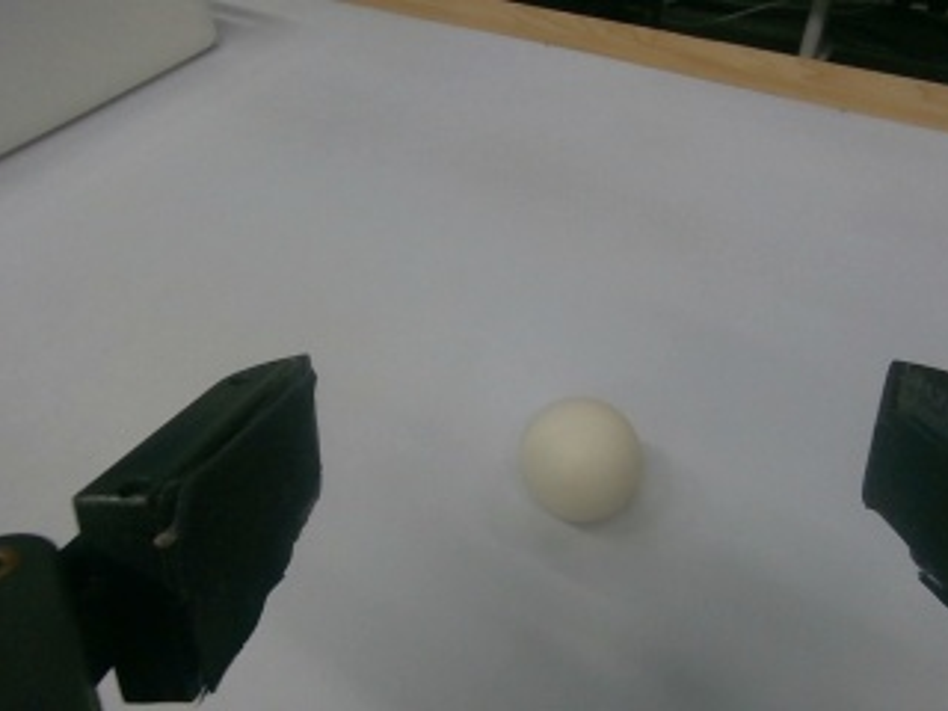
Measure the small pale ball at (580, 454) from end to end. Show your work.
Physical span ≈ 3.9 cm
Edge pixels: (580, 398), (580, 522)
Span in the image = 522 - 398 = 124 px
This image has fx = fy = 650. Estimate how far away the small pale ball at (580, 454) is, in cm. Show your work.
Distance from the camera = focal length × physical span / span in the image = 650 × 3.9 / 124 = 20.4 cm
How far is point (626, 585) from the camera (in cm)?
20.9
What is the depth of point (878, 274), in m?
0.294
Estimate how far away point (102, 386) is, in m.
0.271
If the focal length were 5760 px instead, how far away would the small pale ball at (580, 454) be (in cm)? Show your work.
Distance from the camera = focal length × physical span / span in the image = 5760 × 3.9 / 124 = 181.2 cm
